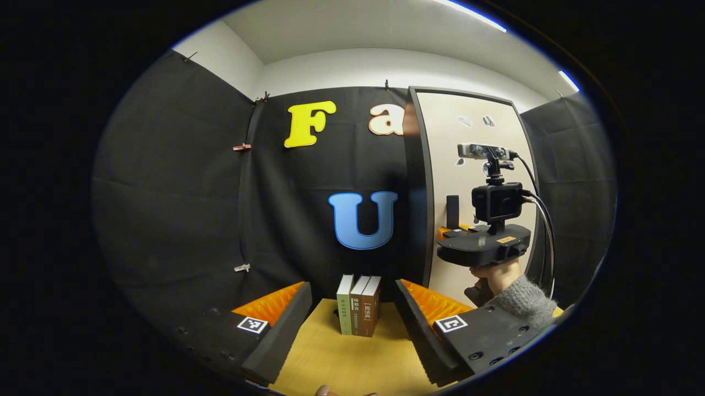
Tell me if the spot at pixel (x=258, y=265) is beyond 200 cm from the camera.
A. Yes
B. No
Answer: B
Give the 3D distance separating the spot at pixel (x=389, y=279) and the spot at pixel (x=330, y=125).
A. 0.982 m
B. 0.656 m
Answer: A
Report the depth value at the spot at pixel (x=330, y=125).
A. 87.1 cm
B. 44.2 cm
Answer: A
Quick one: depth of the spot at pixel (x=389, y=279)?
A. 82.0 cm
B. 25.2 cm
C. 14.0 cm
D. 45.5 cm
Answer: A
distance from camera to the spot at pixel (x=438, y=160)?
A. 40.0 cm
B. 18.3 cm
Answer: A
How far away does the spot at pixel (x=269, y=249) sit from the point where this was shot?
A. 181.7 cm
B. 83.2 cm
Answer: B
